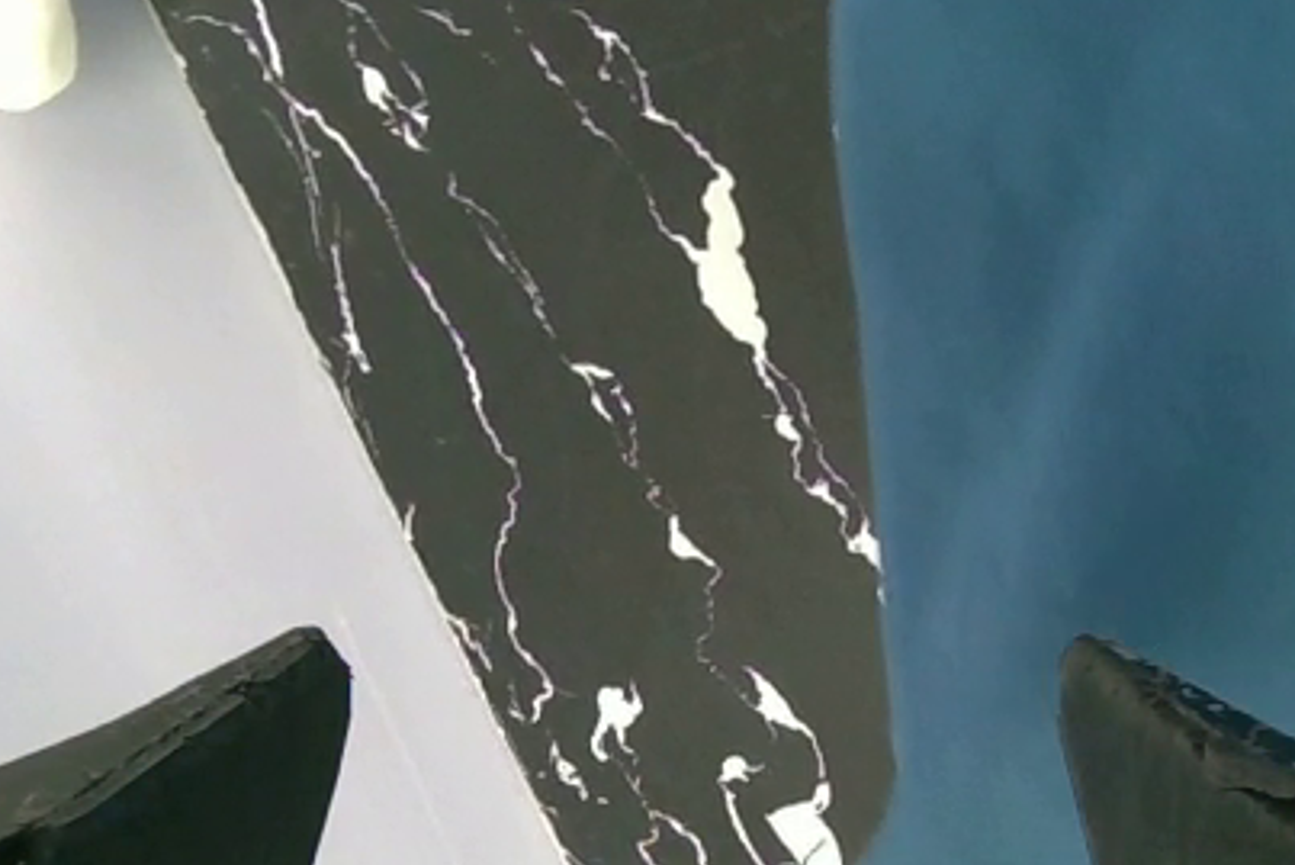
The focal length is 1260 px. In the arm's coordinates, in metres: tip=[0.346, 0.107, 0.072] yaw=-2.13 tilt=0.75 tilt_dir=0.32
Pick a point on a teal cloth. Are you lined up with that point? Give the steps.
Teal cloth: at (1286, 59)
Going straight down, the gripper lands at: (940, 499)
Error right in the picture ≈ 0.040 m
Error up in the picture ≈ 0.068 m
Picture right, in the arm's axes = (cos(yaw), sin(yaw)) = (cos(-2.13), sin(-2.13)) = (-0.531, -0.848)
Picture up, in the arm's axes = (-sin(yaw), cos(yaw)) = (0.848, -0.531)
Move = error right × picture right + error up × picture up = 0.040 × (-0.531, -0.848) + 0.068 × (0.848, -0.531) = (0.036, -0.070) m
Target = tip + move = (0.346, 0.107) + (0.036, -0.070) = (0.382, 0.037) m
Length of the move = √(0.036² + (-0.070)²) = 0.079 m
Lined up (within 0.02 m)? 0.079 ≥ 0.02, so no
